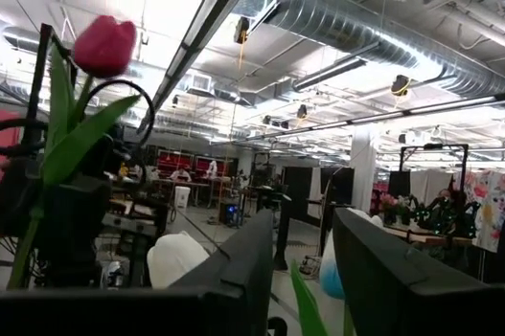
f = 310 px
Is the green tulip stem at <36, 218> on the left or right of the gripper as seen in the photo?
Left

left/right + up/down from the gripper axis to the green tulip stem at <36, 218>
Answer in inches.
Left: 7.4 inches; down: 2.4 inches

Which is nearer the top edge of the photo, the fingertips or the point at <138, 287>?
The fingertips

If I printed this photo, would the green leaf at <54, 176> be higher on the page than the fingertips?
Yes

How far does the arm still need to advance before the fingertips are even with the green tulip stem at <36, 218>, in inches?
4.3 inches

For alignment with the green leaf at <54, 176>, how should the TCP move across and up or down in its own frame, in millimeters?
Left: 176 millimeters; down: 31 millimeters

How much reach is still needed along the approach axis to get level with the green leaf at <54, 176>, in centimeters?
12.1 centimeters

